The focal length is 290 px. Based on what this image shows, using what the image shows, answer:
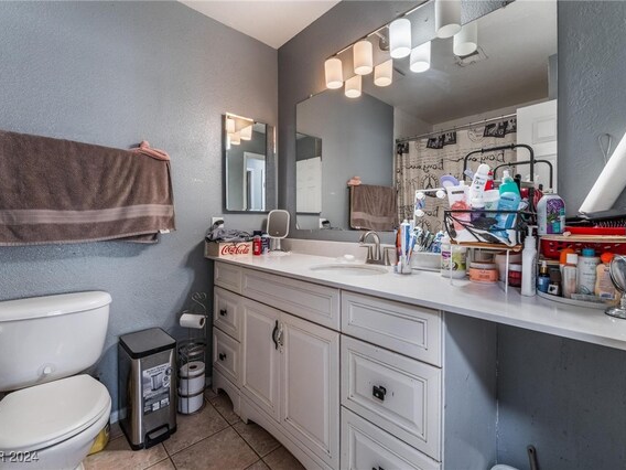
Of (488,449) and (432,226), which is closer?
(488,449)

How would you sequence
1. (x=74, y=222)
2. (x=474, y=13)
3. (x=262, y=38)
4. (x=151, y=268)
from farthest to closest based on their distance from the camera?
(x=262, y=38) → (x=151, y=268) → (x=74, y=222) → (x=474, y=13)

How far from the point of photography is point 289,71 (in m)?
2.21

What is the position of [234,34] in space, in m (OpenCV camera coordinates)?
(-0.54, -1.39, 2.07)

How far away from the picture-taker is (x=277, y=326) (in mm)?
1339

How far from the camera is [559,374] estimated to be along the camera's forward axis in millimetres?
960

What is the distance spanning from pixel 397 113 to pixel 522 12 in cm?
62

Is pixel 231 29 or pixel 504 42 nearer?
pixel 504 42

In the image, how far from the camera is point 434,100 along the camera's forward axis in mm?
1401

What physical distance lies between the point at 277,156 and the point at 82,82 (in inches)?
46.6

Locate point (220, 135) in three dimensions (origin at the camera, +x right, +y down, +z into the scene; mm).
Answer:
(-617, -678, 2022)

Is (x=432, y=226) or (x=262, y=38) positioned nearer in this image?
(x=432, y=226)

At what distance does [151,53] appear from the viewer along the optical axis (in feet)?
5.76

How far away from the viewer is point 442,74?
137cm

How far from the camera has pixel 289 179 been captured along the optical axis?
2.22 metres

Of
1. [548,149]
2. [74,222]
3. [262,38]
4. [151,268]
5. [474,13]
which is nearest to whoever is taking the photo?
[548,149]

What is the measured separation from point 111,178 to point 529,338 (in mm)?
2011

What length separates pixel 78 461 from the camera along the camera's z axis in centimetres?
112

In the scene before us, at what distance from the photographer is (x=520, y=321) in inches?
25.3

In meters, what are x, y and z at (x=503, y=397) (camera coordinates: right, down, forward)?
(0.73, 0.62, 1.08)

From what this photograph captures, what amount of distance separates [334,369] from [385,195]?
929 millimetres

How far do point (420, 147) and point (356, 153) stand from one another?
0.43 meters

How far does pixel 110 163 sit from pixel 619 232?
6.77 feet
